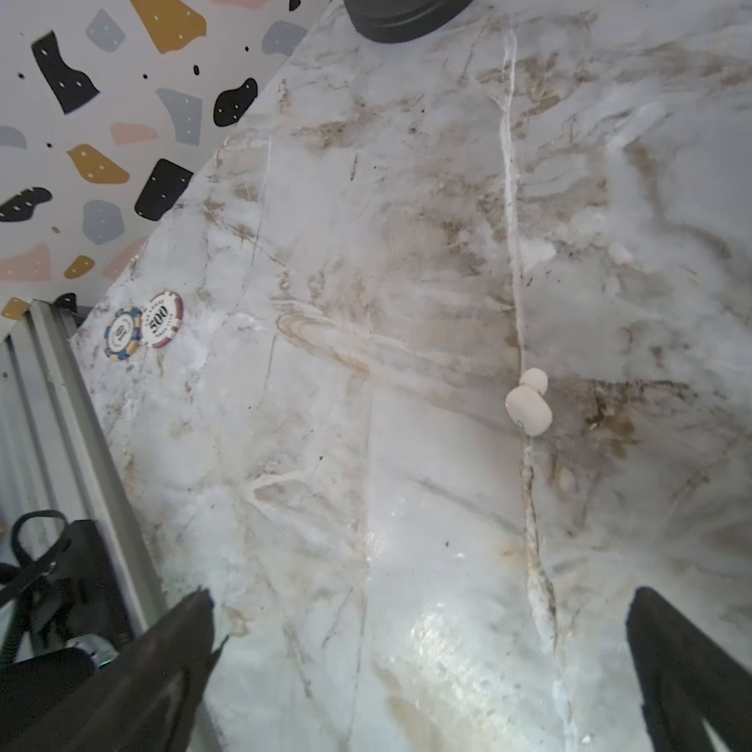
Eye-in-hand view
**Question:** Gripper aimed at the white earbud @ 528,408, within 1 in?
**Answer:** no

